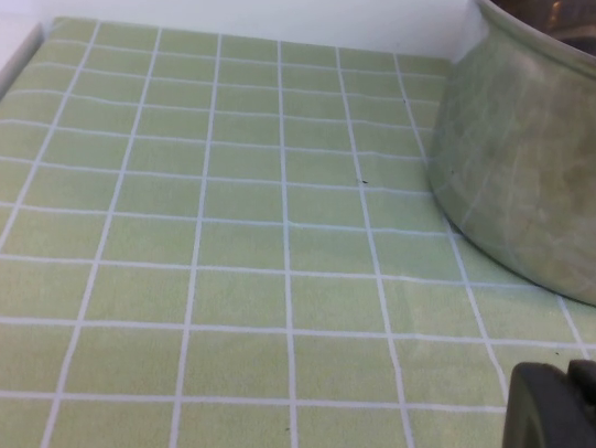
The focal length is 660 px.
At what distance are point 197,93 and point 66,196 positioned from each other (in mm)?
156

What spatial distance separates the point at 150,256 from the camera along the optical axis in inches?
14.13

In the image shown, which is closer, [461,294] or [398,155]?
[461,294]

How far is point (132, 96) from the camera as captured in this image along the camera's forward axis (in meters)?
0.493

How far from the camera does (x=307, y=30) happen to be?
0.595 m

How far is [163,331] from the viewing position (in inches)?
12.53

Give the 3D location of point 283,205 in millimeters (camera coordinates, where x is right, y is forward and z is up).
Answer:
(-9, 409, 11)

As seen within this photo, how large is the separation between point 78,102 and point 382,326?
278 millimetres

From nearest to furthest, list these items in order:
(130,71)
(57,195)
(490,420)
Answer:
(490,420), (57,195), (130,71)

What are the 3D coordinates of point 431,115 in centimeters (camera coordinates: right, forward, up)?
(10.4, 52.5, 8.5)

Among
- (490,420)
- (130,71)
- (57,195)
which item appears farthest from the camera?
(130,71)

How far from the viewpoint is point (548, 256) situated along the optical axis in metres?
0.356

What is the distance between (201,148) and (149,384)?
0.197 m

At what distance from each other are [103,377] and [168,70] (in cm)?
30.5

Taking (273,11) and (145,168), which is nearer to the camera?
(145,168)

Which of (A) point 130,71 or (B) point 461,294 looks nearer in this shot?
(B) point 461,294

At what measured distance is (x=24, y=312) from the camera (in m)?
0.317

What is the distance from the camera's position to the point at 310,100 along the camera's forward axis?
521 millimetres

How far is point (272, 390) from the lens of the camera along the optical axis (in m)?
0.299

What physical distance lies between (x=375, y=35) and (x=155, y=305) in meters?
0.366

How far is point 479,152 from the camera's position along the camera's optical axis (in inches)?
14.29

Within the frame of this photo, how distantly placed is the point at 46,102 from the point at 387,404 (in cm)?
32.2

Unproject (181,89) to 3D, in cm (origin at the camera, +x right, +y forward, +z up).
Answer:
(-8.9, 51.0, 10.2)
